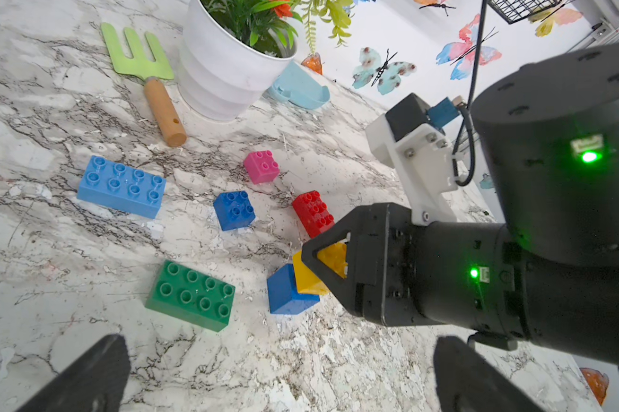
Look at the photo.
Query: Trimming a strip off just one side edge, which side, right or left, would you crop to cut out the yellow brick @ [309, 285] but keep the light-blue studded plastic brick @ [117, 187]?
Result: right
Query: Coming at the green brick @ [193, 297] from the side opposite the yellow brick @ [309, 285]: is that the left or right in the camera image?
Result: left
Query: Turn this photo upside down. Is the light-blue studded plastic brick @ [117, 187] then to the left or right of the gripper?
Result: right
